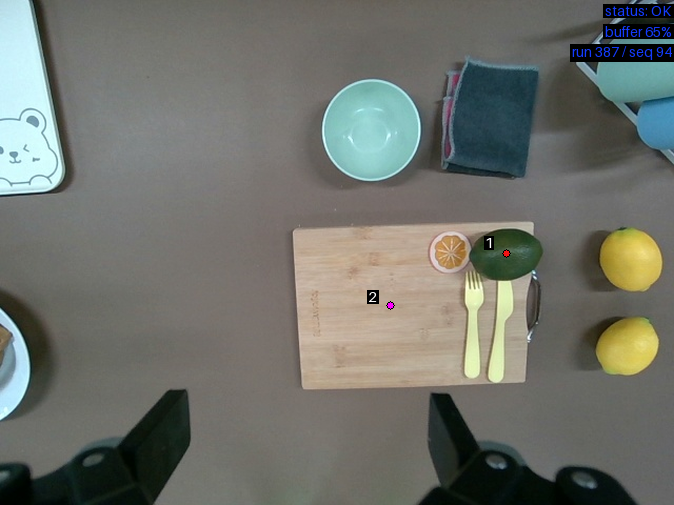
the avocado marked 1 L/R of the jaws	Right.
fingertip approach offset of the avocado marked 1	13.3 inches.
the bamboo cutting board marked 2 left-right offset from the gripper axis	Right by 3.4 inches.
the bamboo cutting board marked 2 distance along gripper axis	15.9 inches.
